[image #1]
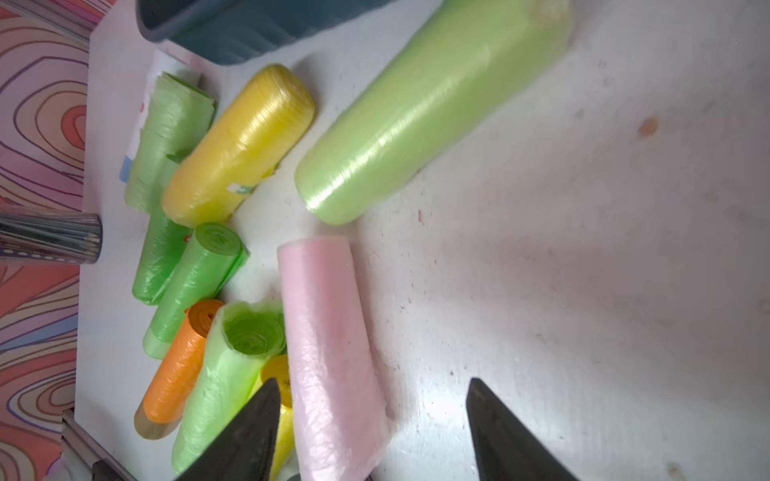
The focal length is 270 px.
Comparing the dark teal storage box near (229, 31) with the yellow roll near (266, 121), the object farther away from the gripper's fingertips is the dark teal storage box.
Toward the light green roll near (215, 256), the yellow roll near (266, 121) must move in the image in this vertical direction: down.
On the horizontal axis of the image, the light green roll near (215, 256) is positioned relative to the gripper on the left.
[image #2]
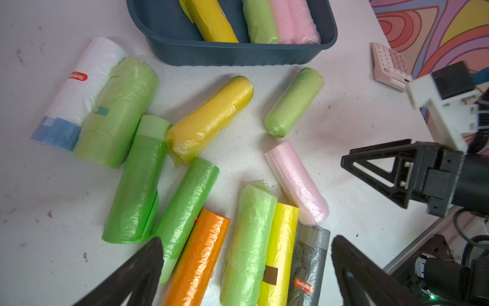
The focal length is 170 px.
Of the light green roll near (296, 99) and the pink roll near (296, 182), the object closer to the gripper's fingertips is the pink roll.
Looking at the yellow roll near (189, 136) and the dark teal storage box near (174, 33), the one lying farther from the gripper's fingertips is the dark teal storage box.
